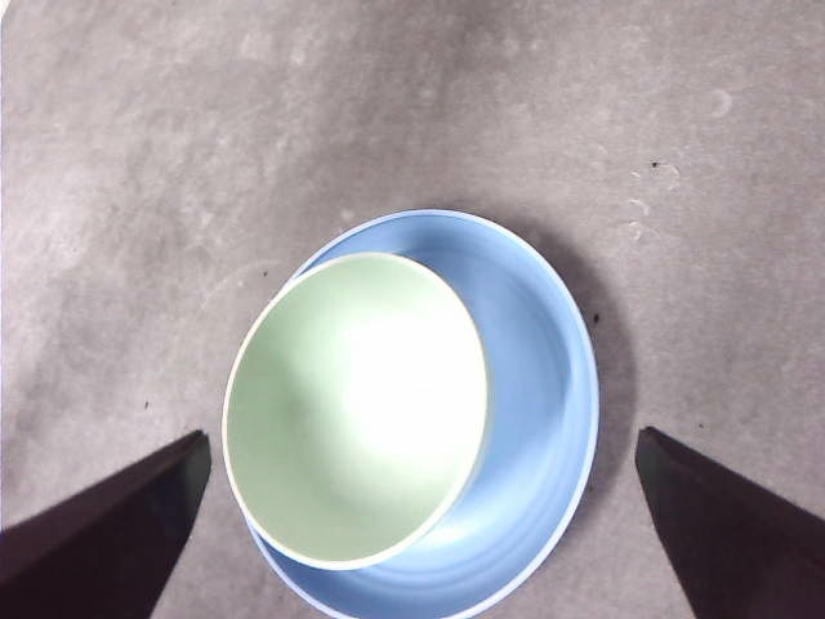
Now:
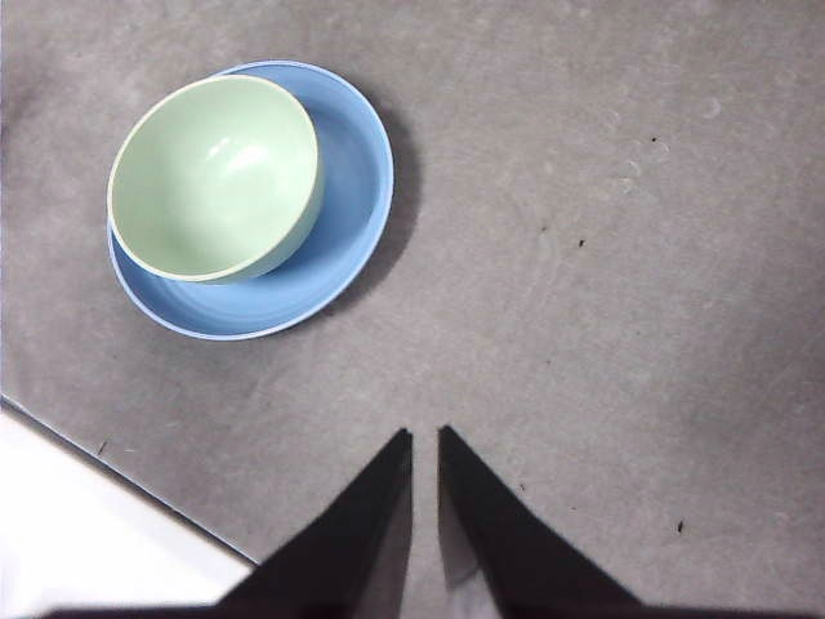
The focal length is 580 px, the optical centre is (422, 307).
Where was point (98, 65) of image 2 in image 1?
[91, 255]
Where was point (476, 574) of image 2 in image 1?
on the gripper
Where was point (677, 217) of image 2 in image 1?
[712, 254]
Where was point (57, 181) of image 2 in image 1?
[70, 381]
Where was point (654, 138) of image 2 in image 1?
[655, 163]
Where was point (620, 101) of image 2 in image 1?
[602, 130]
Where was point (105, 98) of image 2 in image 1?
[100, 287]
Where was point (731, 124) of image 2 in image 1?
[752, 114]
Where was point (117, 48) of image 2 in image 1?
[105, 234]
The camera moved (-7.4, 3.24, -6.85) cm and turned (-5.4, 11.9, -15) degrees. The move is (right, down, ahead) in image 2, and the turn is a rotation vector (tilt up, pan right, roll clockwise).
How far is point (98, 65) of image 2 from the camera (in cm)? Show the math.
Match in image 1: (91, 255)
Lens distortion: small
Corrected for the turn = (91, 255) rotated by (5.4, -11.9, 15) degrees = (-63, 69)
Shift in x = -63 − 98 = -161 px
Pixels from centre = -63 − 422 = -485 px
Depth = (focal length × move right − pixels from centre × move ahead) / shift = (580 × (-7.4) − (-485) × (-6.85)) / (-161) = (-4292 − 3322.25) / (-161) = -7614.25 / (-161) = 47.3 cm
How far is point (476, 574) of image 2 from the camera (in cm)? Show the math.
Match in image 1: it moves with the camera, so can't triangulate
Estimated depth ≈ 7.9 cm
